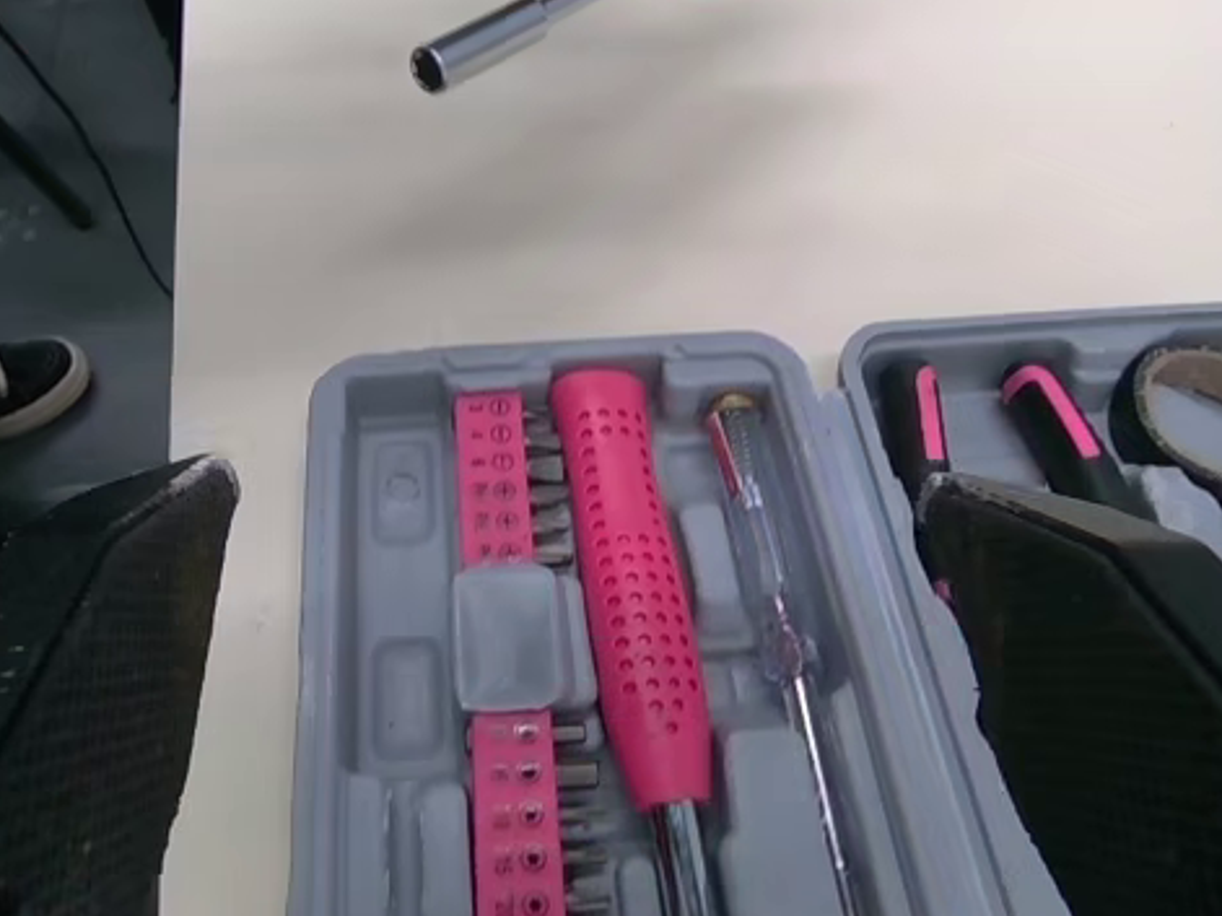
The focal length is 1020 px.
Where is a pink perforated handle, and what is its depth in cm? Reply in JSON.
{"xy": [652, 701], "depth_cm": 19.7}
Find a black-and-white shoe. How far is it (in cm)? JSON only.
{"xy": [24, 385], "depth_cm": 105.7}
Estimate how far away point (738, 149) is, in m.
0.313
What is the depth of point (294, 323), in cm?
27.7
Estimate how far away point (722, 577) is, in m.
0.221
